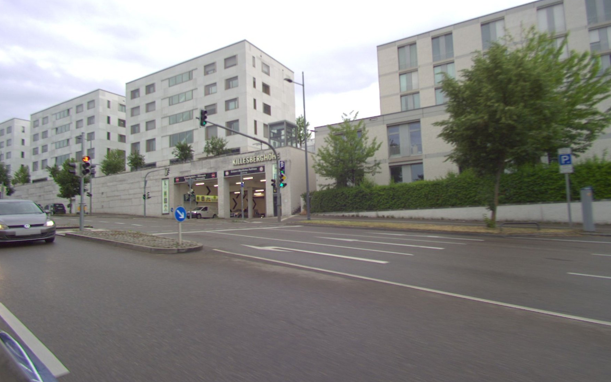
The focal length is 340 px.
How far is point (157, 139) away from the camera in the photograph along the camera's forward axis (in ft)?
176

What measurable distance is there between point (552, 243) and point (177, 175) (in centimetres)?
4102

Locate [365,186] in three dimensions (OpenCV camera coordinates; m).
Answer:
(4.40, -0.30, 25.48)

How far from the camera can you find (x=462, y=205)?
20701mm

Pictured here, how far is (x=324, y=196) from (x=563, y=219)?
15619mm

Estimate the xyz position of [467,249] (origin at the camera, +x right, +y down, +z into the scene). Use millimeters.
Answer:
(4461, 1561, 9568)

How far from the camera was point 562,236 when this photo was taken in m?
12.7

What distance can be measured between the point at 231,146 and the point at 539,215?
36.5 metres

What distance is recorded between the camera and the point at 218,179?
4037 cm

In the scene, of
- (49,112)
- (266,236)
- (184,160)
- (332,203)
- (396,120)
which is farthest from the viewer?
(49,112)

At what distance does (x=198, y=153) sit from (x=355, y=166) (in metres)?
29.5

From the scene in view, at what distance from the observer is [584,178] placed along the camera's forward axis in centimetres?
1683

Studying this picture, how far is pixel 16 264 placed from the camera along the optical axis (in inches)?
301

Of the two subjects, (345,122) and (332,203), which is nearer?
(332,203)

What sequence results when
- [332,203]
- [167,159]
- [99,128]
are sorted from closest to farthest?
[332,203], [167,159], [99,128]

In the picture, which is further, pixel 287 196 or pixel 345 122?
pixel 287 196

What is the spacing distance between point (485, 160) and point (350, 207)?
12605mm

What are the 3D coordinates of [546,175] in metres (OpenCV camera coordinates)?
(12.40, -0.76, 17.86)

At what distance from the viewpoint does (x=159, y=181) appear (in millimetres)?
45465

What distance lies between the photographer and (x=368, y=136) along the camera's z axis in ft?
104

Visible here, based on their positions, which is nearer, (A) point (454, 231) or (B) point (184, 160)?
(A) point (454, 231)

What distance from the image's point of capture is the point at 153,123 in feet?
179

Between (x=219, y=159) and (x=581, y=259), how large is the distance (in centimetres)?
3691
